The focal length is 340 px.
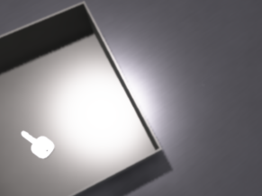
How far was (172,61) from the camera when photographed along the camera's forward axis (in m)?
0.520

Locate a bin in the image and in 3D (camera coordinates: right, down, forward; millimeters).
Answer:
(35, 99), at (-132, 3, 510)

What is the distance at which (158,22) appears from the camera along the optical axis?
53.5 cm

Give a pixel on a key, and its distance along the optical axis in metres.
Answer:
(40, 146), 0.492 metres

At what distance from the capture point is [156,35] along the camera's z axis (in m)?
0.530

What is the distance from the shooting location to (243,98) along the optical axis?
0.504 meters

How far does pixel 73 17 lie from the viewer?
0.472m

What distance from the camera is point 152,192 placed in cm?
47.7

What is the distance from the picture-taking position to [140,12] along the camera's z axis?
53.9 centimetres
